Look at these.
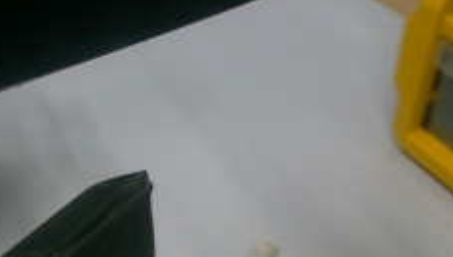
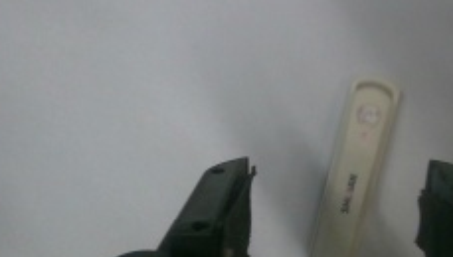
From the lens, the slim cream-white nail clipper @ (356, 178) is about 12 cm away.
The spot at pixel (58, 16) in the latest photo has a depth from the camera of 16 cm.
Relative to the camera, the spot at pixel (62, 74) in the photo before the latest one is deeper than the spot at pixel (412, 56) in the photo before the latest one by 17 cm.
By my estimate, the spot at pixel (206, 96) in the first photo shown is 40 cm from the camera.
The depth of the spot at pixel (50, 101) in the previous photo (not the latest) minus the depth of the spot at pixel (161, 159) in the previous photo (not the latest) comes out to 7 cm.
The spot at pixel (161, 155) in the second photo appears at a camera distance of 15 cm.
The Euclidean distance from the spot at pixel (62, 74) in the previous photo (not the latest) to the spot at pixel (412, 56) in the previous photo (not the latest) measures 33 cm.
